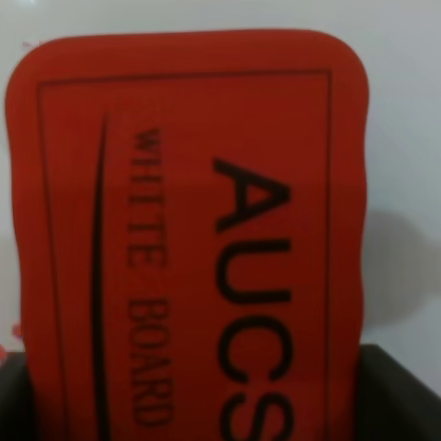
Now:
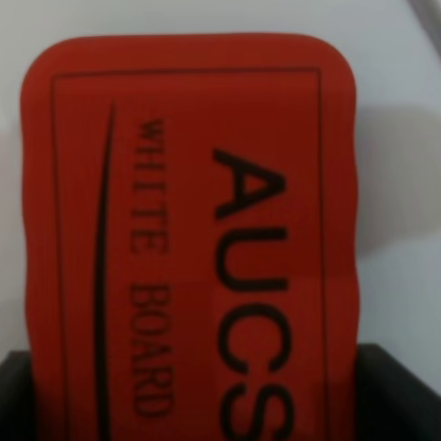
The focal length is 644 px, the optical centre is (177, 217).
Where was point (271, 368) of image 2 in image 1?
moved
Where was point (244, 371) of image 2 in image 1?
moved
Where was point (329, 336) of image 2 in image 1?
moved
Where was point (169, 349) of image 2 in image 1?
moved
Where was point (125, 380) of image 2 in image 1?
moved
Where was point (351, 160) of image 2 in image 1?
moved
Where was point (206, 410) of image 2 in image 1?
moved
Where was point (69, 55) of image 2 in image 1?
moved
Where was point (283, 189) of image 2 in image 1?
moved
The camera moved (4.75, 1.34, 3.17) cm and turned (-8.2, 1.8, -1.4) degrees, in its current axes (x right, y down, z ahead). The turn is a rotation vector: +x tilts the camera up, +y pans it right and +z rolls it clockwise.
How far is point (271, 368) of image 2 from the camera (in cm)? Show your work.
Match in image 1: it moved, so can't triangulate
Depth ~ 10.1 cm
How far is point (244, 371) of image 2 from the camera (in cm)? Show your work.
Match in image 1: it moved, so can't triangulate
Depth ~ 10.1 cm
